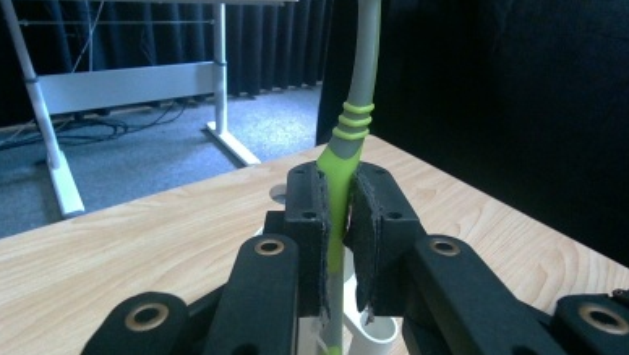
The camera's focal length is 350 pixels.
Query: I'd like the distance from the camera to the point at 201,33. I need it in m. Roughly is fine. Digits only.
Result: 1.9
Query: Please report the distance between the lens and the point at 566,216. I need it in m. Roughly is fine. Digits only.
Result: 1.1
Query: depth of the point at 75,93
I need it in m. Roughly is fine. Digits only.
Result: 1.4
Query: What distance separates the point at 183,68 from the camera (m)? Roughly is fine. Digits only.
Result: 1.6
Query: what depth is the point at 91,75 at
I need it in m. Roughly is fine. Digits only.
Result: 1.4
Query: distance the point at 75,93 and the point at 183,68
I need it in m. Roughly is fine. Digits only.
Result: 0.5
